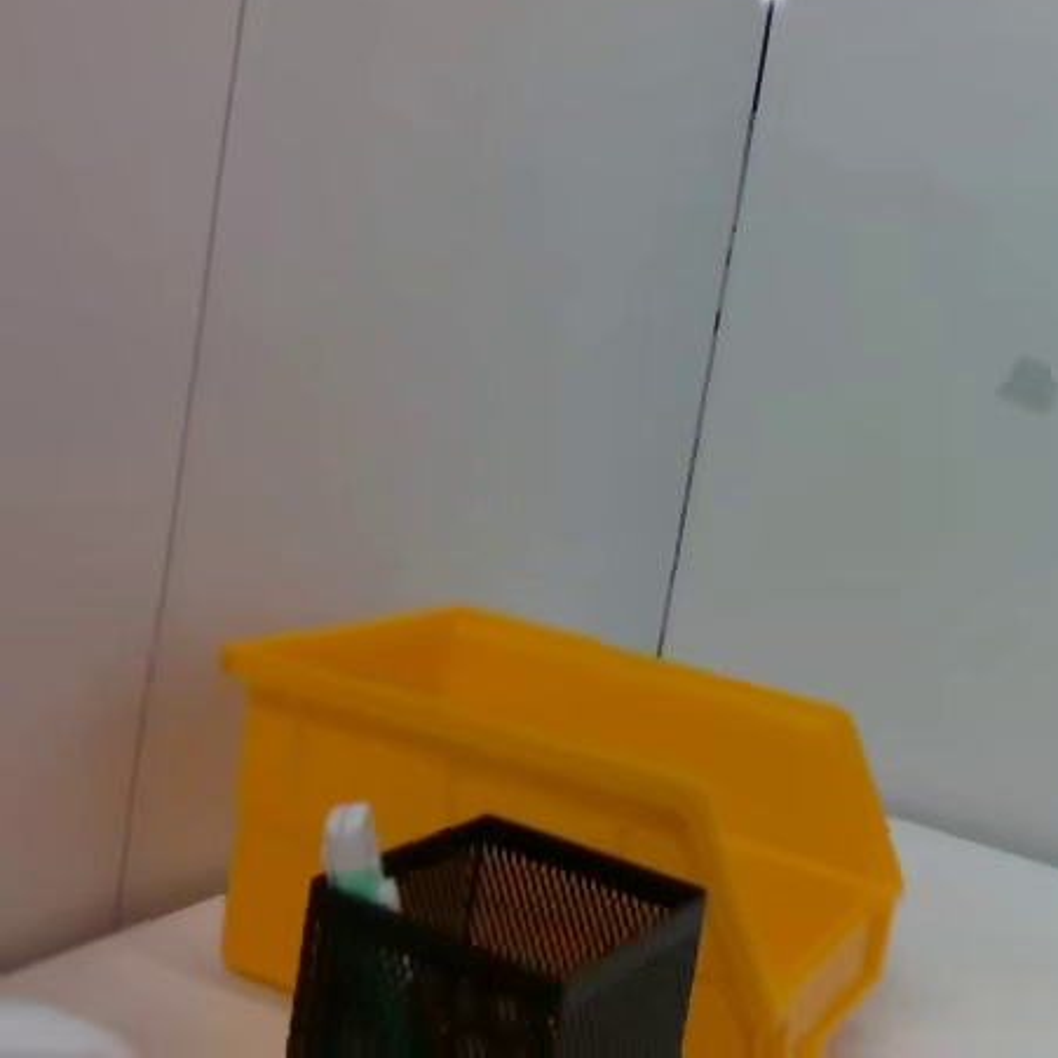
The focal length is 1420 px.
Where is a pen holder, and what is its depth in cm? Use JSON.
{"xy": [571, 923], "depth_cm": 38.6}
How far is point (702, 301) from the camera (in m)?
0.86
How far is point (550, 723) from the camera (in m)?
0.58
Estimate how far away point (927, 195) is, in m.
0.82
